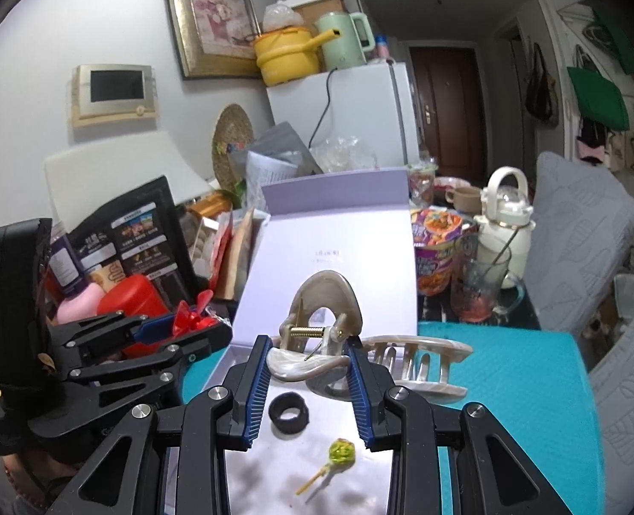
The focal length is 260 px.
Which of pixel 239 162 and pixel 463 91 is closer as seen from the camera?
pixel 239 162

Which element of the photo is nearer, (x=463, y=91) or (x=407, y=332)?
(x=407, y=332)

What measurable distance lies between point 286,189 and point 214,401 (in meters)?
0.36

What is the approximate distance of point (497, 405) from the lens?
0.20m

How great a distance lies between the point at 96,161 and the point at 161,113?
0.23m

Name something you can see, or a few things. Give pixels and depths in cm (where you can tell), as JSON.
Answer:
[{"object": "noodle cup", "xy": [438, 247], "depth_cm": 34.6}, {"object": "green lollipop", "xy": [336, 458], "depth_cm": 19.0}, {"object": "teal tablecloth", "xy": [506, 387], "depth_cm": 21.5}, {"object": "glass mug", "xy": [481, 285]}, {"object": "white kettle", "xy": [506, 217], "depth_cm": 31.3}, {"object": "propeller", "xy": [192, 317], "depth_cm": 16.2}]

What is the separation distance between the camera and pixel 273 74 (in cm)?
76.1

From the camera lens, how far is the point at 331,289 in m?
0.11

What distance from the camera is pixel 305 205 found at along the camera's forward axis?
1.322 ft

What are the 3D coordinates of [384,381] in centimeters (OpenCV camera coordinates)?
(2.4, 4.3, 8.3)

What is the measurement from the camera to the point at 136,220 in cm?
33.7

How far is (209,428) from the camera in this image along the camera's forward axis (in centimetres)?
5.7

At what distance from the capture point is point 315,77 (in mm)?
755

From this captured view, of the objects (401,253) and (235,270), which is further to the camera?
(235,270)

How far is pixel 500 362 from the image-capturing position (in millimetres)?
245

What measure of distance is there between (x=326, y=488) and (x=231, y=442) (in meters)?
0.21

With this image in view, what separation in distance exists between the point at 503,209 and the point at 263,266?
14.39 inches

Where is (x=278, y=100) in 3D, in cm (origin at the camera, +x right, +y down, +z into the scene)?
(-13.4, -57.7, 83.8)
